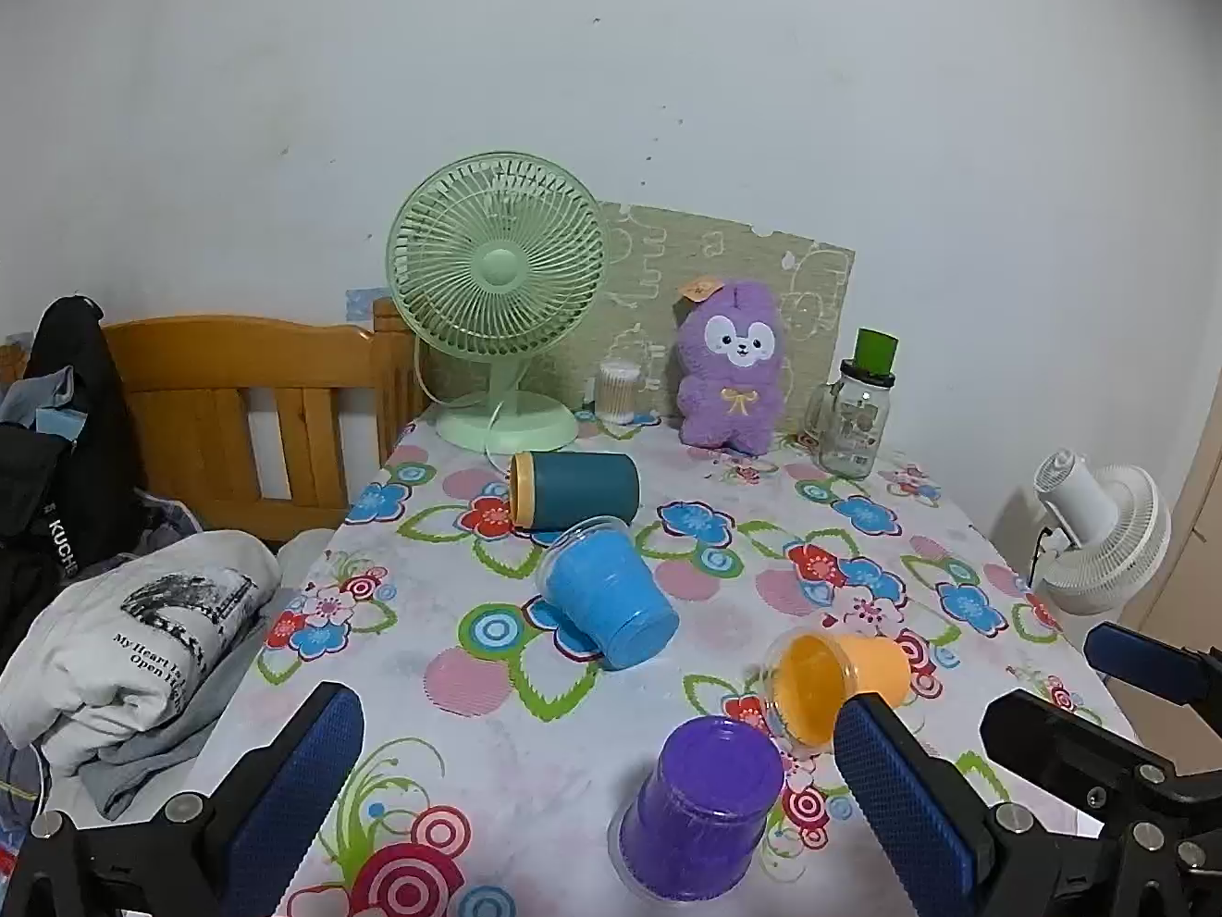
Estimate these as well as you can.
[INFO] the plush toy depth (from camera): 66.2 cm
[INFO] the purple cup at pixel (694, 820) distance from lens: 20.0 cm
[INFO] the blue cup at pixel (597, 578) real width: 6.1 cm
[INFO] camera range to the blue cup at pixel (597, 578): 35.9 cm
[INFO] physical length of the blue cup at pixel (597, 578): 9.9 cm
